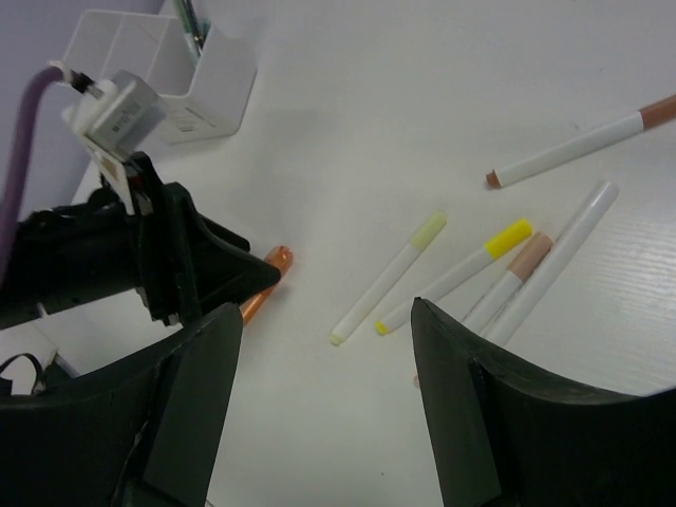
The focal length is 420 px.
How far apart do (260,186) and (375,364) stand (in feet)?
0.708

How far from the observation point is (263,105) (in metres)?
0.452

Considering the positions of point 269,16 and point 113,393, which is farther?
point 269,16

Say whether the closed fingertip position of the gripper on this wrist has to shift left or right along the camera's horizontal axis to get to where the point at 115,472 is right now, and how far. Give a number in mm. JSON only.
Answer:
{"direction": "left", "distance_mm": 32}

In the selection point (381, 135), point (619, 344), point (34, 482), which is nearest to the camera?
point (34, 482)

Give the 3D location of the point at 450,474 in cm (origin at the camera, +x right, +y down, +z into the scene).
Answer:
(2.7, 5.4, 10.2)

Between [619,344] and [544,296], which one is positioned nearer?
[619,344]

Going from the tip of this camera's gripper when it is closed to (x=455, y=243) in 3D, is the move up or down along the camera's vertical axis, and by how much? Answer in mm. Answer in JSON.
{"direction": "up", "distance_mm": 28}

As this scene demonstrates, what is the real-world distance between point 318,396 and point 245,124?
306mm

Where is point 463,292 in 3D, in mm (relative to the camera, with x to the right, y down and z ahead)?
(81, 23, 274)

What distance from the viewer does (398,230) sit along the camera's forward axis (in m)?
0.314

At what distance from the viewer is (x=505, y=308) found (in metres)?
0.250

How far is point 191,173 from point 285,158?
0.144 m

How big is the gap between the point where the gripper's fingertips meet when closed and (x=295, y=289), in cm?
20.4

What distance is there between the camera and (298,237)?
366 mm

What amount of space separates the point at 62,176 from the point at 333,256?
1.763 feet

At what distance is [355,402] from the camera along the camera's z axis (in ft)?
0.953

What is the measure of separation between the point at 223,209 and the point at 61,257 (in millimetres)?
213

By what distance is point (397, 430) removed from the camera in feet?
0.881

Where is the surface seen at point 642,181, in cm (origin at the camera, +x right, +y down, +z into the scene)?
(17.5, -4.3, 23.8)

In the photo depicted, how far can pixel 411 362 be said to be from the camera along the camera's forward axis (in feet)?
0.911

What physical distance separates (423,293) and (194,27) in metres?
0.351

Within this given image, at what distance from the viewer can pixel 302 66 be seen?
43.7 centimetres

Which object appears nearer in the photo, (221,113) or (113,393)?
(113,393)

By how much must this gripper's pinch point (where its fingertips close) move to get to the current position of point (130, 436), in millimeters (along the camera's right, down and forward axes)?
(-32, 13, -76)

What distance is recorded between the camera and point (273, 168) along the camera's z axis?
41.2 centimetres

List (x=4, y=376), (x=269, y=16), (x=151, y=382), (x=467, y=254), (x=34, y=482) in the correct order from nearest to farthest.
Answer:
(x=34, y=482)
(x=151, y=382)
(x=467, y=254)
(x=269, y=16)
(x=4, y=376)
